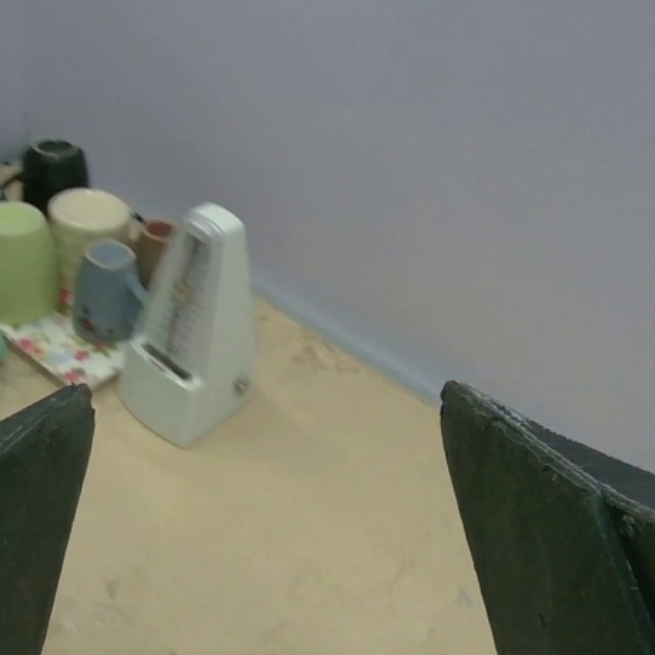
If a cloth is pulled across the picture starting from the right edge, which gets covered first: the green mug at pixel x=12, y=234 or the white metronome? the white metronome
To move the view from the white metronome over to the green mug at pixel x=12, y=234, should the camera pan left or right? left
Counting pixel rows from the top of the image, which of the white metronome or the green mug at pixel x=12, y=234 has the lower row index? the green mug
